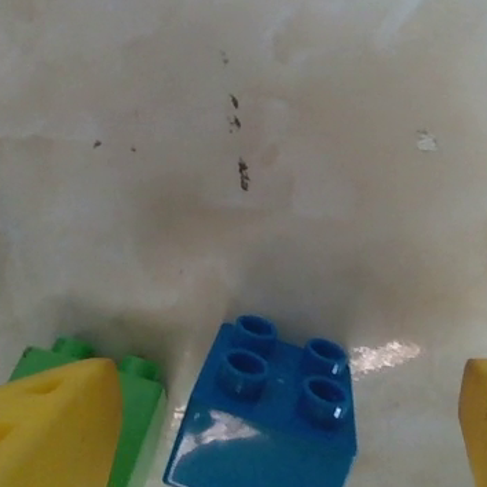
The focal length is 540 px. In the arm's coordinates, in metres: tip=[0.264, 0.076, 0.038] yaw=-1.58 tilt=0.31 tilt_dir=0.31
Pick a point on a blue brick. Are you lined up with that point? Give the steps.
Blue brick: at (267, 410)
Spot straight below the gripper: (303, 313)
Error right in the picture ≈ -0.005 m
Error up in the picture ≈ -0.009 m
Picture right, in the arm's axes = (cos(yaw), sin(yaw)) = (cos(-1.58), sin(-1.58)) = (-0.009, -1.000)
Picture up, in the arm's axes = (-sin(yaw), cos(yaw)) = (1.000, -0.009)
Move = error right × picture right + error up × picture up = -0.005 × (-0.009, -1.000) + (-0.009) × (1.000, -0.009) = (-0.009, 0.005) m
New position = tip + move = (0.264, 0.076) + (-0.009, 0.005) = (0.255, 0.081) m
Distance to move = √((-0.009)² + 0.005²) = 0.010 m
Lined up (within 0.02 m)? 0.010 < 0.02, so yes
